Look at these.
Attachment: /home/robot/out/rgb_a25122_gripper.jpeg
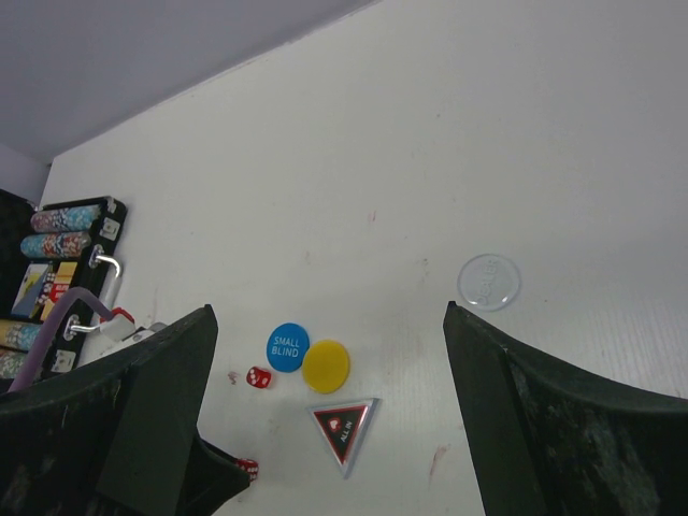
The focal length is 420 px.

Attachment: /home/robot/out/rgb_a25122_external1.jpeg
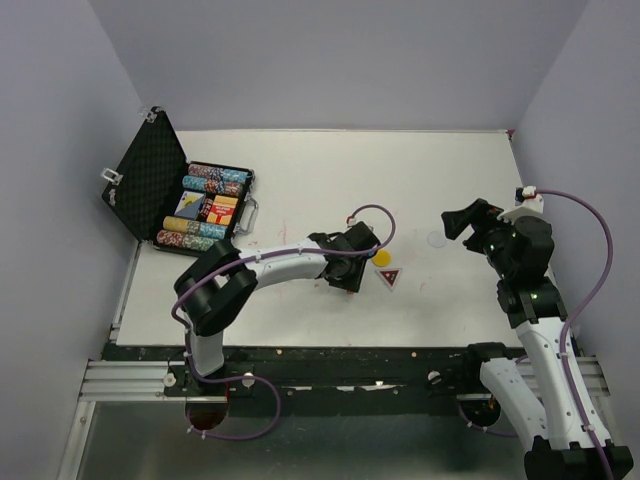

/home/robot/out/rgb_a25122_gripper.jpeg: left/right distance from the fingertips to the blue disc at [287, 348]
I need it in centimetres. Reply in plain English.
Measured left/right from the fingertips, the blue disc at [287, 348] sits 5.3 centimetres left.
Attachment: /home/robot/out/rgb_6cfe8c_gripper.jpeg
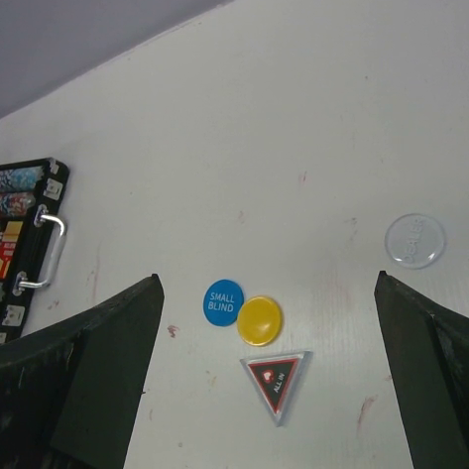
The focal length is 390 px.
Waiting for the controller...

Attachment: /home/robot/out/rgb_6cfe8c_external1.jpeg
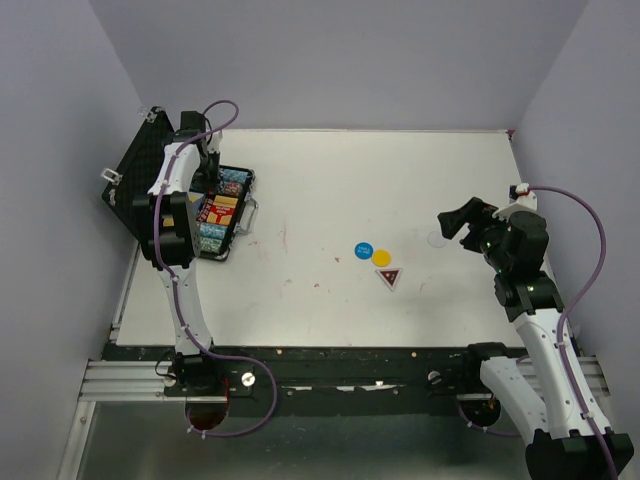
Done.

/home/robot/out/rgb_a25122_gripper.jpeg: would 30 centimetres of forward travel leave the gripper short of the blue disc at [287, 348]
No.
